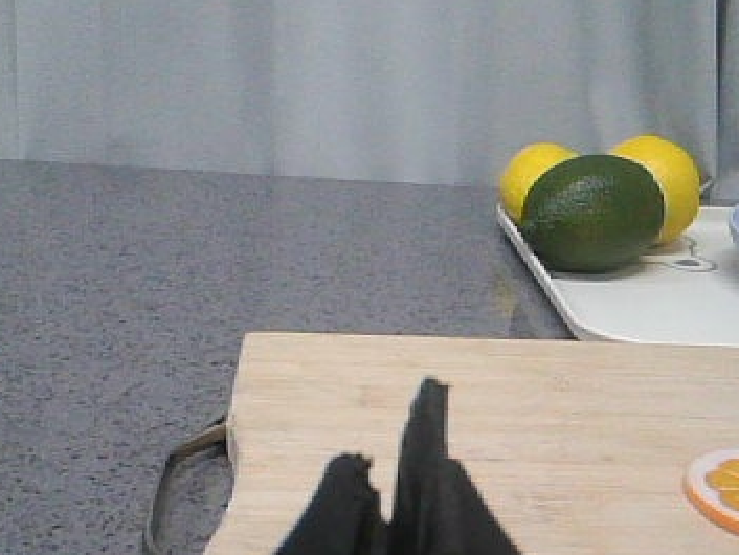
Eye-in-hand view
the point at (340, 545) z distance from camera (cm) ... 10
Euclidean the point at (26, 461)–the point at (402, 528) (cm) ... 26
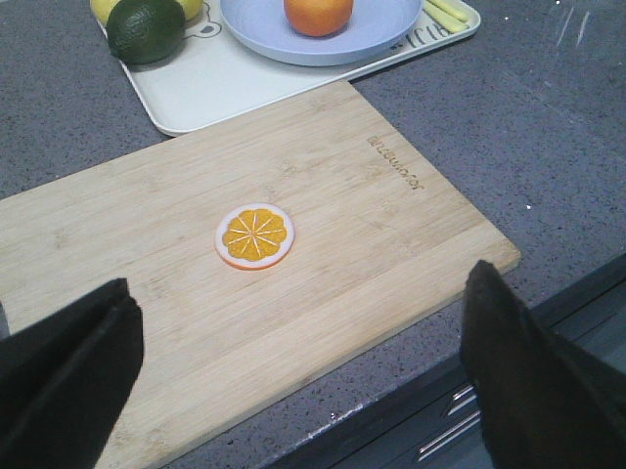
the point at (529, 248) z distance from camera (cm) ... 35
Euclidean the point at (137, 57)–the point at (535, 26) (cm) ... 43
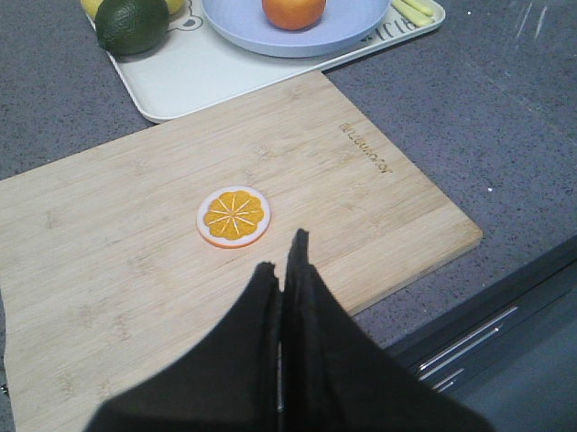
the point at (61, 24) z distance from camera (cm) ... 55
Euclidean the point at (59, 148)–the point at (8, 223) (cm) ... 10
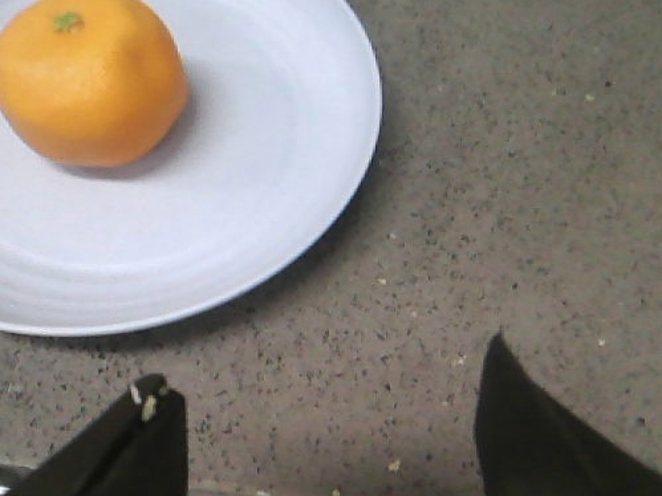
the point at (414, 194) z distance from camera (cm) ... 29
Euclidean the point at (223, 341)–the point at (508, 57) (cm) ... 20
